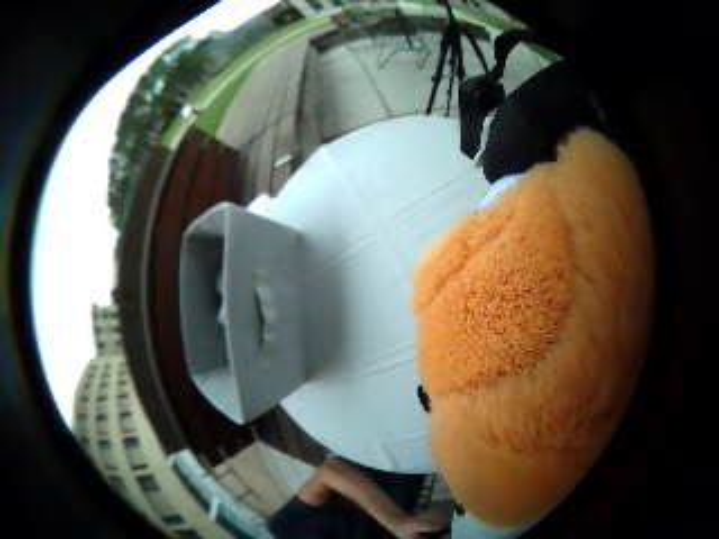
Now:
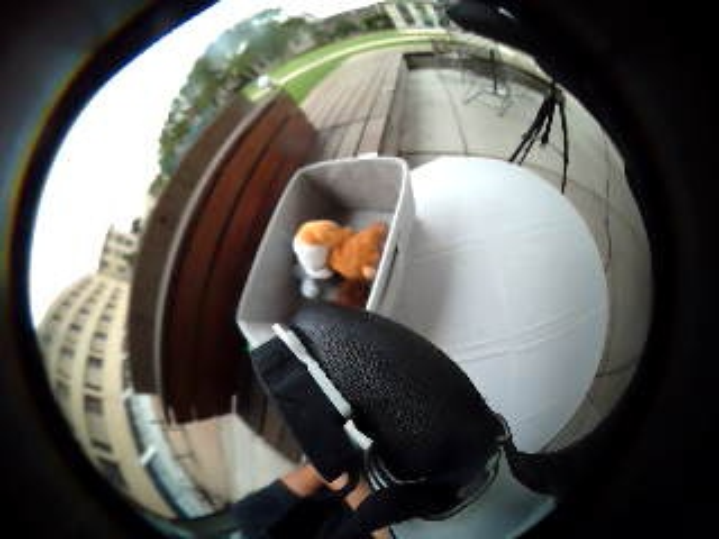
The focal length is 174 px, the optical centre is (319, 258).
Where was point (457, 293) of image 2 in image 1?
[358, 303]
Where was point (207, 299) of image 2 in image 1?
hidden
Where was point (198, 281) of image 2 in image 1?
[177, 338]
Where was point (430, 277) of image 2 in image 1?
[326, 293]
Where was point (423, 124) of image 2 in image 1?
[338, 104]
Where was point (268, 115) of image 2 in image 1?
[180, 162]
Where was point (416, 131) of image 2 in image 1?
[336, 112]
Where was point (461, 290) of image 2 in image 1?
[362, 299]
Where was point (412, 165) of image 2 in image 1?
hidden
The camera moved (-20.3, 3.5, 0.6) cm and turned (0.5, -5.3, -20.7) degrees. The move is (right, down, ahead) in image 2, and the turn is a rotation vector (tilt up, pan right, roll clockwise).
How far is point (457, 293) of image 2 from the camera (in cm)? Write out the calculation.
Same point in image 1: (358, 303)
Lens distortion: too large to triangulate
Depth by eye ≈ 27.4 cm
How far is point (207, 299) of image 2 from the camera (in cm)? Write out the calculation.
Same point in image 1: hidden, so can't triangulate
Depth by eye ≈ 91.8 cm
